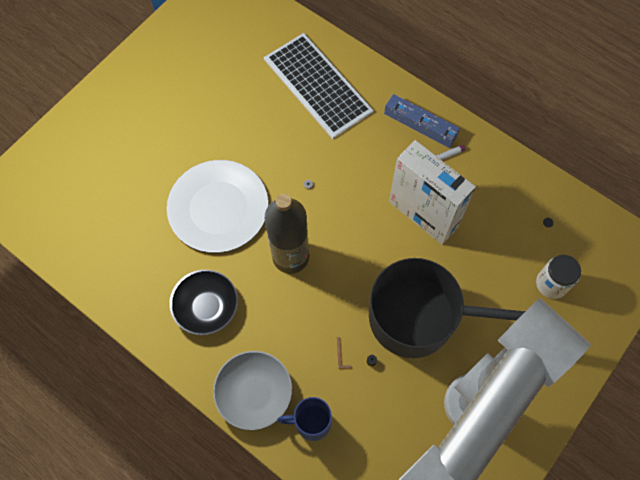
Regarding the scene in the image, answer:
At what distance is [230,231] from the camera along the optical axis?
5.656ft

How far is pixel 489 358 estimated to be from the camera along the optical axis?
4.568 feet

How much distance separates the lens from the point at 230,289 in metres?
1.649

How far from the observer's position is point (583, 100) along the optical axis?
9.333 ft

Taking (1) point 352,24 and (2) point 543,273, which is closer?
(2) point 543,273

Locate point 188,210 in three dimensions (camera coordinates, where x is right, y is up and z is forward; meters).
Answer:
(-0.318, 0.071, 1.745)

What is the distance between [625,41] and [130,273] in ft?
7.504

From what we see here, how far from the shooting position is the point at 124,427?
2.392 metres

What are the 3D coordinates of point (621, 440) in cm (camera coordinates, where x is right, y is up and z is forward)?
(98.7, -65.6, 236.2)

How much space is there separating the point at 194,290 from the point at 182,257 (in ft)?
0.300

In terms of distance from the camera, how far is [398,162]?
1.557m

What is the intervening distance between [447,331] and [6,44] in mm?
2304

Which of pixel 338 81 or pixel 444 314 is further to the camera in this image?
pixel 338 81

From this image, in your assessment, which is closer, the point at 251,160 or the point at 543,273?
the point at 543,273

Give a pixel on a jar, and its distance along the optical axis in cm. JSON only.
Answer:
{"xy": [558, 276], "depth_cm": 157.0}

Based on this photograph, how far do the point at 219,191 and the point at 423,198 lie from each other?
19.83 inches

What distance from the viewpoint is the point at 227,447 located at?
2.365 meters

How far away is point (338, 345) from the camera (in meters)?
1.617
